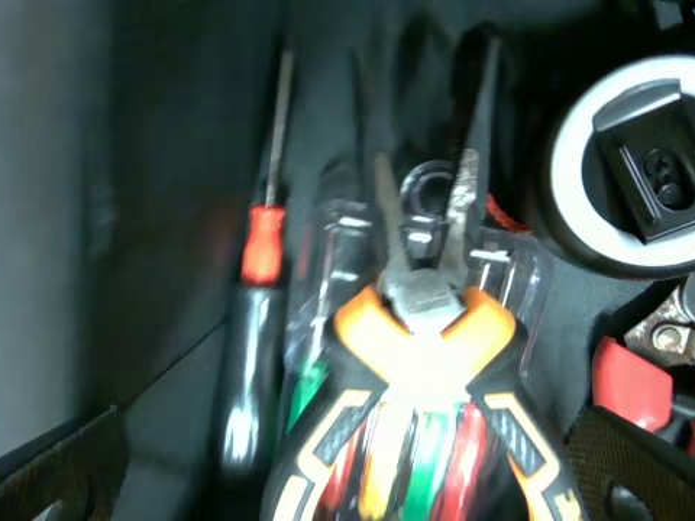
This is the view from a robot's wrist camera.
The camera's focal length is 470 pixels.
The depth of the point at <352, 154> is 142 mm.
The segment joining the point at <423, 188> and the point at <504, 65> has a length of 40 mm.
As far as I can tell, the point at <423, 188> is 139 mm from the camera.
The real-world distance between the point at <426, 61> and the point at <303, 243> is approximately 66 mm.
Along the camera's viewing axis, the point at <426, 61> is 133 mm out.
distance from the point at <352, 154> to the point at <563, 293> is roughly 79 mm
Seen from the camera, the point at <307, 86> lies at a depth of 139 mm.
